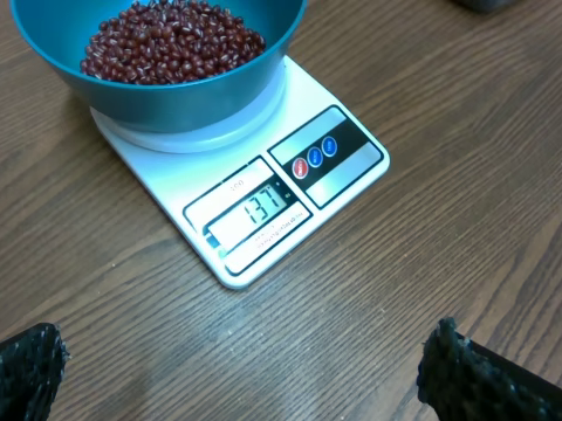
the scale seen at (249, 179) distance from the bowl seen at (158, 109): 8.0 cm
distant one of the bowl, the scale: The scale
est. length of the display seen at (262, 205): 5.1 cm
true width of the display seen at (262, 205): 1.9 cm
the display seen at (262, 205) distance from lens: 25.0 cm
